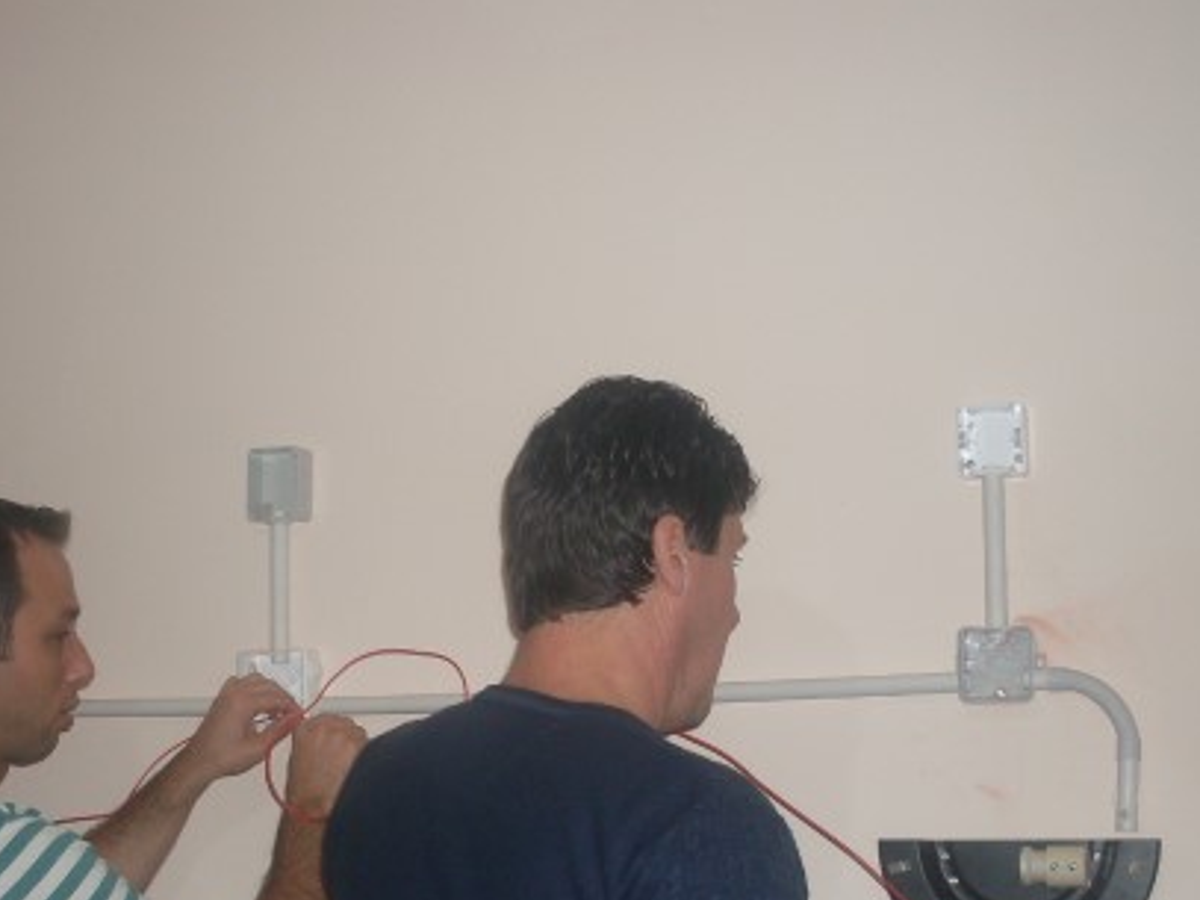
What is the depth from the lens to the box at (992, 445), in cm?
225.5
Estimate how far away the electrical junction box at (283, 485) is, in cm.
250.4
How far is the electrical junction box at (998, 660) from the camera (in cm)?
223.0
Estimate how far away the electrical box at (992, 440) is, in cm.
225.5
